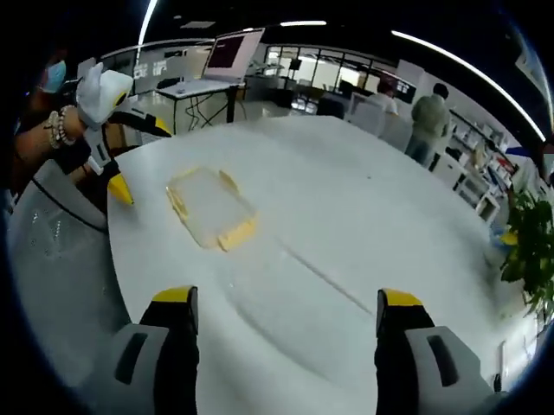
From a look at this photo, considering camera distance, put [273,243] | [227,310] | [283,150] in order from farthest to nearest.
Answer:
1. [283,150]
2. [273,243]
3. [227,310]

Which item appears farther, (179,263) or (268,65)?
(268,65)

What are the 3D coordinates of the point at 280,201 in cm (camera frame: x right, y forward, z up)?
(-0.5, 32.7, 1.6)

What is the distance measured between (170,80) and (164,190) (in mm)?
622

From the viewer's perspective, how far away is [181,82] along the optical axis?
1.874ft

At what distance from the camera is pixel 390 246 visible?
293 mm

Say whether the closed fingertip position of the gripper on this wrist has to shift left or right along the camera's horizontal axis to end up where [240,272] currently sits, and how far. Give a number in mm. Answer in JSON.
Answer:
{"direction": "left", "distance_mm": 65}

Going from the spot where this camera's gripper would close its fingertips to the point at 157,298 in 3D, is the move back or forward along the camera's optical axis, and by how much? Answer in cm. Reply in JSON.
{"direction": "back", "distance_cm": 5.0}

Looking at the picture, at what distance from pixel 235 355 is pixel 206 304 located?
6.7 cm

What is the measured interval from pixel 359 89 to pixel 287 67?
1876 millimetres

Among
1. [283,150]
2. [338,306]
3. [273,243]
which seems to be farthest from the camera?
[283,150]

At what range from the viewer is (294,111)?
11.710 ft

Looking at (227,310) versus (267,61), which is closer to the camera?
(227,310)

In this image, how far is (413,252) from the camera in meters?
0.292

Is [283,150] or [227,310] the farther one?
[283,150]

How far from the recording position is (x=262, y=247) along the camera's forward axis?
24.8cm

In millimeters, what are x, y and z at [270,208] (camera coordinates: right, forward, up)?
(-22, 307, 2)

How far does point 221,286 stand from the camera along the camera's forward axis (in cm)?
19.5

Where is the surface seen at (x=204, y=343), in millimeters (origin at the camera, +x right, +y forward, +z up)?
(-83, 141, -141)

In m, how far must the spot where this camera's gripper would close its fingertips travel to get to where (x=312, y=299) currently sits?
0.097

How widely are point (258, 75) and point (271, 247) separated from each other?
5.023 meters

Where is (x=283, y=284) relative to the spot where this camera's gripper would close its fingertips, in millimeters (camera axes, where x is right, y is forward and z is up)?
(-12, 85, -37)

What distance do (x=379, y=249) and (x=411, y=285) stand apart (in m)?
0.091

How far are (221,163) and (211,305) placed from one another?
30.4cm

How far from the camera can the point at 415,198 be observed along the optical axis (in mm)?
461

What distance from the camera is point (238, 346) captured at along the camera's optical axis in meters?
0.148

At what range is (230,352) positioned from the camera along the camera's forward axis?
141 millimetres
